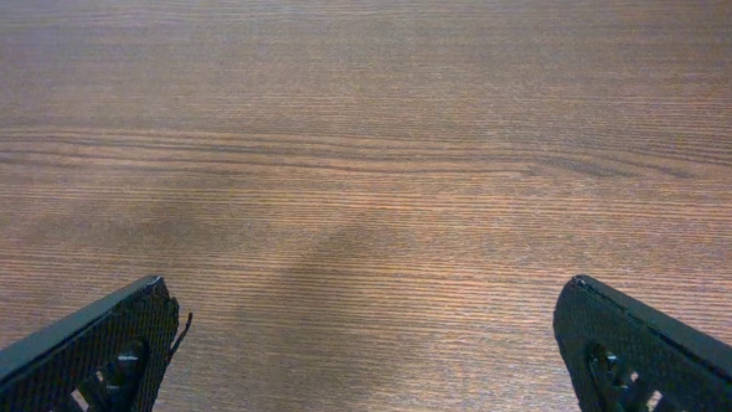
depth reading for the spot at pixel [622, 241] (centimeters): 23
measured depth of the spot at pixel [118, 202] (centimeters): 26
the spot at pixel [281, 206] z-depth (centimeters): 25
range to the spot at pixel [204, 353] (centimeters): 21
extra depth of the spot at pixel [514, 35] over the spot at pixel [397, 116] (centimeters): 5
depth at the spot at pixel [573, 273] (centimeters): 22
